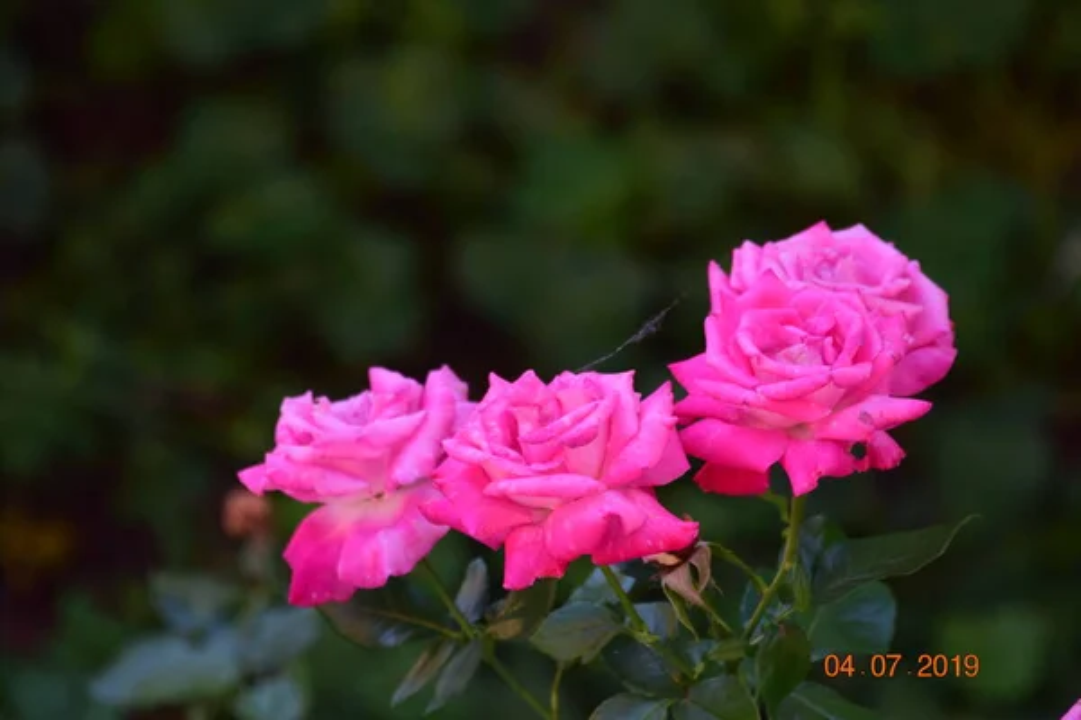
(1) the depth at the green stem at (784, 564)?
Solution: 758 mm
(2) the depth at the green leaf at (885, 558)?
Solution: 784 mm
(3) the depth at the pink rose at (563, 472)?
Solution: 722 mm
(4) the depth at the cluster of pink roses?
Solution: 724 mm
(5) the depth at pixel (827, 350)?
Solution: 739 mm
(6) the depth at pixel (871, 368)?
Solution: 726 mm
